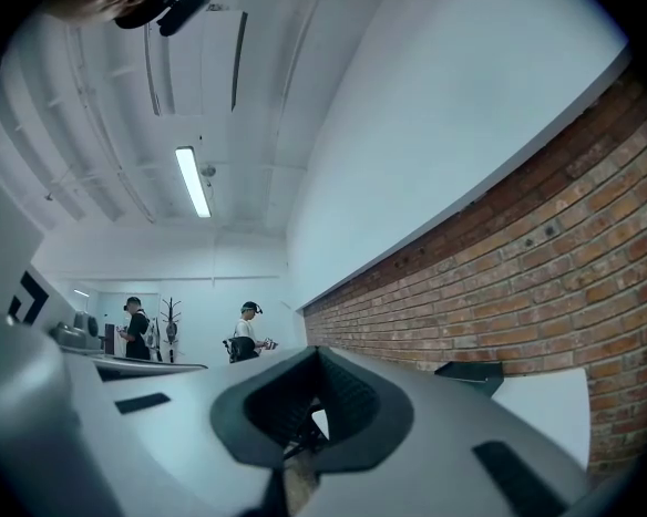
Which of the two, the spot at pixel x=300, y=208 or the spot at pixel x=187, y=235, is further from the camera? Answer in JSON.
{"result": "spot at pixel x=187, y=235"}
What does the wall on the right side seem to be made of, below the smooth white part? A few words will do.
Reddish-brown bricks
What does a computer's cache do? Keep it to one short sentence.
A cache keeps frequently used data close at hand so the computer can get to it faster.
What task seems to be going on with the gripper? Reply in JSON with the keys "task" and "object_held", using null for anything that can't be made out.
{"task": null, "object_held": null}
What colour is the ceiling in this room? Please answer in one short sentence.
The ceiling is white.
